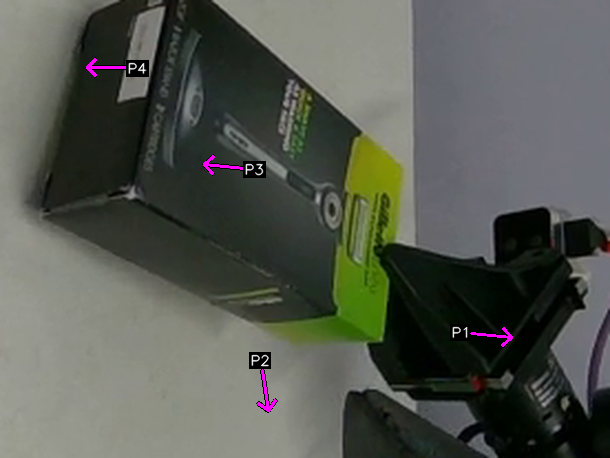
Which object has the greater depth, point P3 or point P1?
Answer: point P1
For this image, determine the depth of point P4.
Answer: 36.4 centimetres
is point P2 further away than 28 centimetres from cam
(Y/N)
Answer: Y
